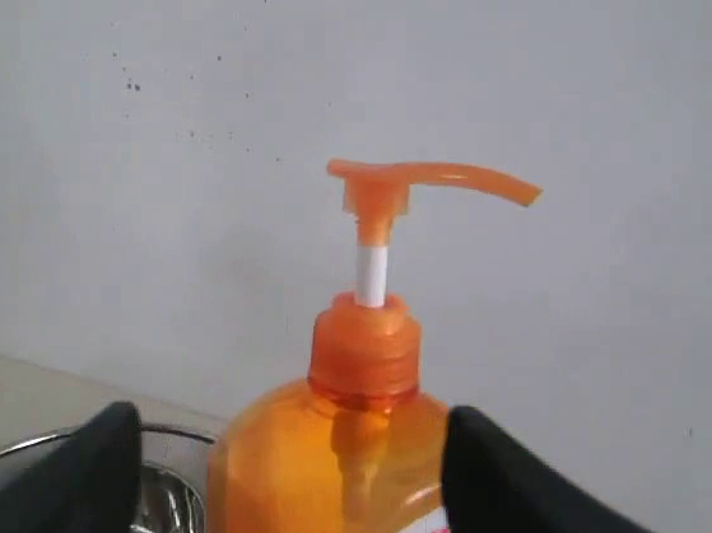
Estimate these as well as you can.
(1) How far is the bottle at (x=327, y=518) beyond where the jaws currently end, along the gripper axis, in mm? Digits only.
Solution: 45
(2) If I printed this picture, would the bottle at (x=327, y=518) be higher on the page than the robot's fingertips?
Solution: no
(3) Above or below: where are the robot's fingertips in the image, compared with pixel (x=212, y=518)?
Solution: above
